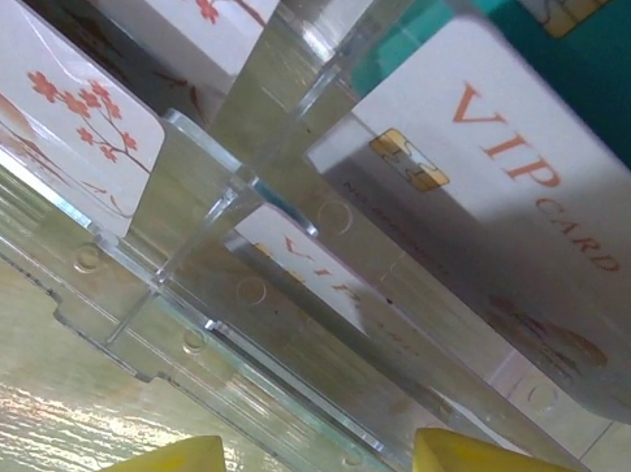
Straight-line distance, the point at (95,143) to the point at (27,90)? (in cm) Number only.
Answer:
1.3
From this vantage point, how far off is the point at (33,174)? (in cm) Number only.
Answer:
11.3
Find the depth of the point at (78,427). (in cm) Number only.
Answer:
14.2
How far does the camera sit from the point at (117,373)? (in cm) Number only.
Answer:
14.2
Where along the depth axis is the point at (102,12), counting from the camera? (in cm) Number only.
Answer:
7.6
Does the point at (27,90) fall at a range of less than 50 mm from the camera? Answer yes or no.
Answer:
No
